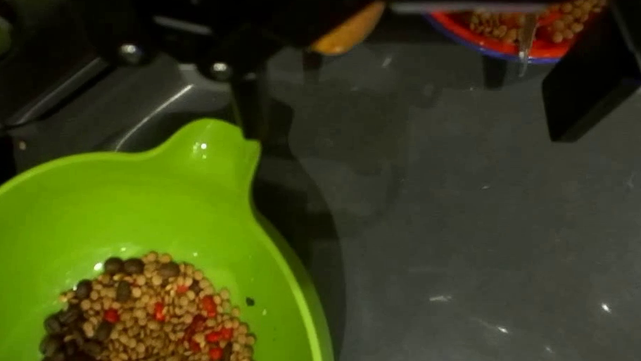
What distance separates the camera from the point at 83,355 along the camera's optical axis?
0.275 metres

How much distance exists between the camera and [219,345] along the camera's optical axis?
272 millimetres

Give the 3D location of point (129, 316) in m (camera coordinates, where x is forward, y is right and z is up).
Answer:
(0.278, -0.104, -0.074)

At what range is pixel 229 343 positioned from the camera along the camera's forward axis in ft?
0.893

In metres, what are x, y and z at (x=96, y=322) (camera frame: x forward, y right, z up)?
(0.278, -0.123, -0.078)

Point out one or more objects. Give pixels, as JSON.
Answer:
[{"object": "green bowl", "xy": [300, 302]}]

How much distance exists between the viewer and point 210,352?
272 mm

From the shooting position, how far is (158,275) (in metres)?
0.280

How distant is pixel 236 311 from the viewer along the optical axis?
0.905ft

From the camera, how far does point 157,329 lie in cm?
27.5

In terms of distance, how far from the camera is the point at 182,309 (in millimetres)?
275
